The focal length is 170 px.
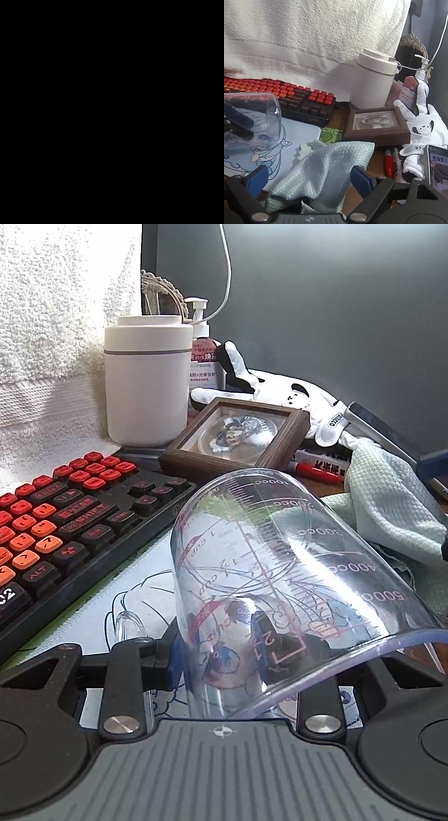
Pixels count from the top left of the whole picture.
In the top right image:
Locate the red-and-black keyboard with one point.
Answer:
(275,91)

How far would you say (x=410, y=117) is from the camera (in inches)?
12.82

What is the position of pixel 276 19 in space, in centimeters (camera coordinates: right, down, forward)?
(-13.7, -23.7, 35.2)

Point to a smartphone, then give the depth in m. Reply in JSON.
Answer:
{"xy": [446, 172], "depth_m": 0.187}

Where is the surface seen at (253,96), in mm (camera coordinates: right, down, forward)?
(-103, -22, 192)

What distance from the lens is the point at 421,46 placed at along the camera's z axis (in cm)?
39.7

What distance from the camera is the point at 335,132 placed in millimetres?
313

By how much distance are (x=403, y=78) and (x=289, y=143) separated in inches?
13.51

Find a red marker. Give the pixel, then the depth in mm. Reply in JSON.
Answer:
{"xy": [389, 163], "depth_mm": 256}

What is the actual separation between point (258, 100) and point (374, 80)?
9.18 inches

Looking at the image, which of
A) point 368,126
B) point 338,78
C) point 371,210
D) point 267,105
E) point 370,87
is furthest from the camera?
point 338,78

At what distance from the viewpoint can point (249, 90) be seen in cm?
33.6

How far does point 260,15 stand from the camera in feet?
1.12

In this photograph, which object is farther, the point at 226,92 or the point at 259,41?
the point at 259,41

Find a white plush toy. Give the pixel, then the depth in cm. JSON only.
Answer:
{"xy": [423, 127], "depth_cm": 27.7}

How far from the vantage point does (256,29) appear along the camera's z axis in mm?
351

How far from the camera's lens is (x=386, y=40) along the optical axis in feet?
1.28

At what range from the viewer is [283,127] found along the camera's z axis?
0.28m

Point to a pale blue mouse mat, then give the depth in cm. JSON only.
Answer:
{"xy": [289, 136], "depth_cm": 26.3}

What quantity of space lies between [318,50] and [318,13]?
0.10 meters

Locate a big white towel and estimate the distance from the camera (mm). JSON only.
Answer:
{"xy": [297, 22], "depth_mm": 364}

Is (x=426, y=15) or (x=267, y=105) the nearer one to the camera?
(x=267, y=105)

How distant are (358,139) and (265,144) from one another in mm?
145
